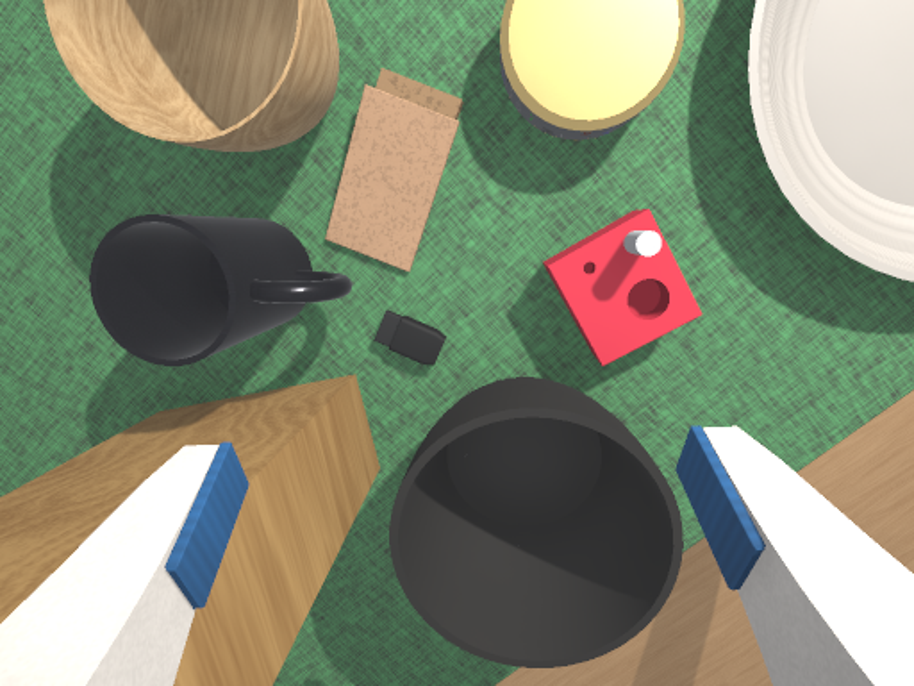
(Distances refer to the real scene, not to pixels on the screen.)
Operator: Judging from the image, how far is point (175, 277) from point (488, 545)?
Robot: approximately 23.4 cm
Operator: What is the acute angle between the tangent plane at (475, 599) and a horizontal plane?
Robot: approximately 85 deg
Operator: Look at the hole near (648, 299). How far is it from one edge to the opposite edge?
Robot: approximately 2.1 cm
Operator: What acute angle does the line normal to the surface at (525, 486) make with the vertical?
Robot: approximately 0 deg
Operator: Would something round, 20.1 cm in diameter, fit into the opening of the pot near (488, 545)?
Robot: nope
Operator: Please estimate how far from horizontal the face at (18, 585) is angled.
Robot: approximately 90 deg
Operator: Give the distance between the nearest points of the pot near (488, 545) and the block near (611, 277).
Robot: approximately 1.7 cm
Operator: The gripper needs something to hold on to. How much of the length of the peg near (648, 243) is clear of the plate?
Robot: approximately 2.4 cm
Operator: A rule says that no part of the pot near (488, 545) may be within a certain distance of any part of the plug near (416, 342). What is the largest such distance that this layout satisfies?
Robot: approximately 2.6 cm
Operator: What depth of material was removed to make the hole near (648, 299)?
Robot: approximately 1.6 cm
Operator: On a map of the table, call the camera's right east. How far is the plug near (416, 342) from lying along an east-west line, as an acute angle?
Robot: approximately 23 deg
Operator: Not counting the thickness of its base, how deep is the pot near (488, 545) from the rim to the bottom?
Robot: approximately 9.0 cm
